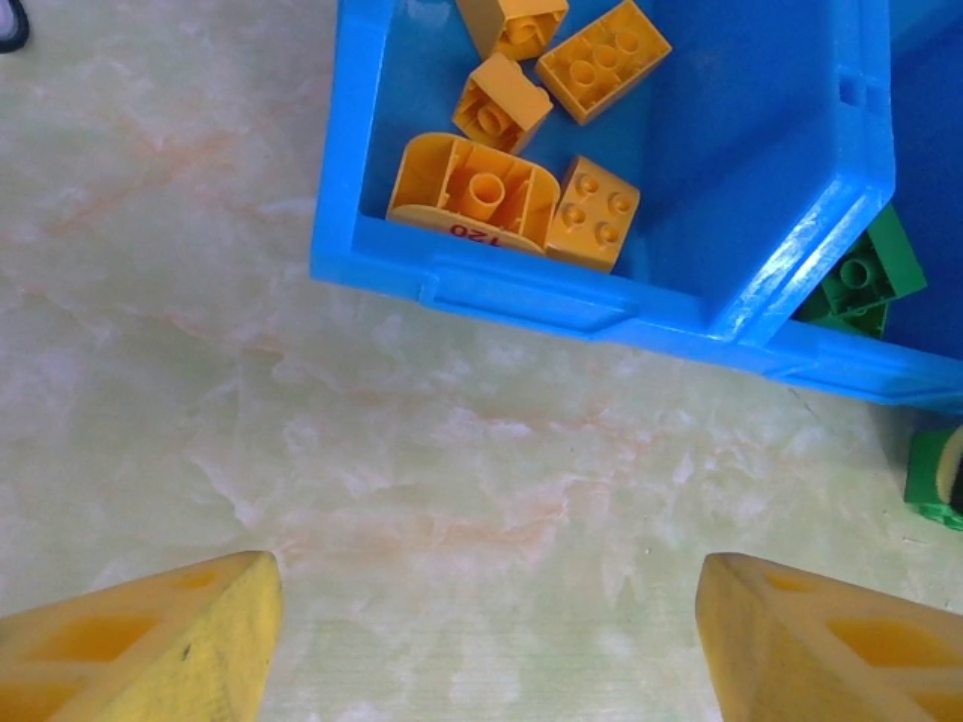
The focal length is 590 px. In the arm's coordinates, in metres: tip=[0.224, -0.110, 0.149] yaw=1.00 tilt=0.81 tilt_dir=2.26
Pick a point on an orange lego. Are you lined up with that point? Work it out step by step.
Orange lego: pixel (607, 59)
Going straight down, the gripper lands at: (379, 523)
Offset right in the image: about 0.089 m
Offset up in the image: about 0.207 m
Image right, in the arm's axes = (cos(yaw), sin(yaw)) = (cos(1.00), sin(1.00)) = (0.540, 0.841)
Image up, in the arm's axes = (-sin(yaw), cos(yaw)) = (-0.841, 0.540)
Move = offset right * image right + offset up * image up = 0.089 * (0.540, 0.841) + 0.207 * (-0.841, 0.540) = (-0.126, 0.187) m
Target = tip + move = (0.224, -0.110) + (-0.126, 0.187) = (0.098, 0.077) m
Length of the move = sqrt((-0.126)^2 + 0.187^2) = 0.225 m
Lined up (within 0.02 m)? 0.225 >= 0.02, so no
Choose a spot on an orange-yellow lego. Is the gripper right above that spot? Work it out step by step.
Orange-yellow lego: pixel (516, 29)
Going straight down, the gripper lands at: (379, 523)
Offset right in the image: about 0.045 m
Offset up in the image: about 0.209 m
Image right, in the arm's axes = (cos(yaw), sin(yaw)) = (cos(1.00), sin(1.00)) = (0.540, 0.841)
Image up, in the arm's axes = (-sin(yaw), cos(yaw)) = (-0.841, 0.540)
Move = offset right * image right + offset up * image up = 0.045 * (0.540, 0.841) + 0.209 * (-0.841, 0.540) = (-0.151, 0.151) m
Target = tip + move = (0.224, -0.110) + (-0.151, 0.151) = (0.073, 0.041) m
Length of the move = sqrt((-0.151)^2 + 0.151^2) = 0.214 m
Lined up (within 0.02 m)? 0.214 >= 0.02, so no
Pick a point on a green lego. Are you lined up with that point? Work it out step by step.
Green lego: pixel (935, 480)
Going straight down, the gripper lands at: (379, 523)
Offset right in the image: about 0.256 m
Offset up in the image: about 0.021 m
Image right, in the arm's axes = (cos(yaw), sin(yaw)) = (cos(1.00), sin(1.00)) = (0.540, 0.841)
Image up, in the arm's axes = (-sin(yaw), cos(yaw)) = (-0.841, 0.540)
Move = offset right * image right + offset up * image up = 0.256 * (0.540, 0.841) + 0.021 * (-0.841, 0.540) = (0.121, 0.227) m
Target = tip + move = (0.224, -0.110) + (0.121, 0.227) = (0.345, 0.117) m
Length of the move = sqrt(0.121^2 + 0.227^2) = 0.257 m
Lined up (within 0.02 m)? 0.257 >= 0.02, so no
